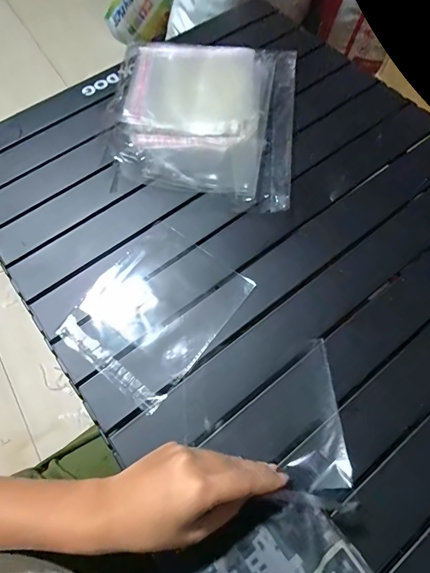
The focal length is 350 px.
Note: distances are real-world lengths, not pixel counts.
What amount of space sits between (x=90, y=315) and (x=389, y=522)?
0.348 m

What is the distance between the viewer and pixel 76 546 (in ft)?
0.813

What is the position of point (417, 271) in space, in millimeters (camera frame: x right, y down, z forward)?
(235, -18, 406)

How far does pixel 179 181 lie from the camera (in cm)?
45.9

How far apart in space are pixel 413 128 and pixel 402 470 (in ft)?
1.457

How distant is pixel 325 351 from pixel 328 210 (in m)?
0.185

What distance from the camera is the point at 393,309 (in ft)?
1.276

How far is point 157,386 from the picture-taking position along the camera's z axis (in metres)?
0.357

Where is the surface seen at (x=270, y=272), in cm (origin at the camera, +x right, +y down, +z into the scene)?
(6.5, -1.6, 40.7)

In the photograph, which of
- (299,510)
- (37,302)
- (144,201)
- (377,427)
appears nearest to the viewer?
(299,510)

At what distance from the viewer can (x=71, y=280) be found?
1.347 ft

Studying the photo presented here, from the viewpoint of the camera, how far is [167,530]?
24.0cm

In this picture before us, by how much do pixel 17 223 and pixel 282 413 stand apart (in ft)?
1.286

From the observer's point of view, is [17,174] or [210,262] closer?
[210,262]

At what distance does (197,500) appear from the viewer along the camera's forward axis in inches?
9.33

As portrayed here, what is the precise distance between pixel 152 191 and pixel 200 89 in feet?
0.590

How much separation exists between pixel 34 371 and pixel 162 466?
26.82 inches

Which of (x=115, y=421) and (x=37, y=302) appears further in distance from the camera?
(x=37, y=302)

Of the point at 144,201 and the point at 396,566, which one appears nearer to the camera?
the point at 396,566

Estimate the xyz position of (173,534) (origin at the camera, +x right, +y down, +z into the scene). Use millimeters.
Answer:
(-29, 171, 241)

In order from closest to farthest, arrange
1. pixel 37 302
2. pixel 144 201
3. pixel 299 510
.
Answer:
1. pixel 299 510
2. pixel 37 302
3. pixel 144 201

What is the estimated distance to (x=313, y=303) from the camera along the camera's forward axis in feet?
1.277

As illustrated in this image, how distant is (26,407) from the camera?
2.615 feet
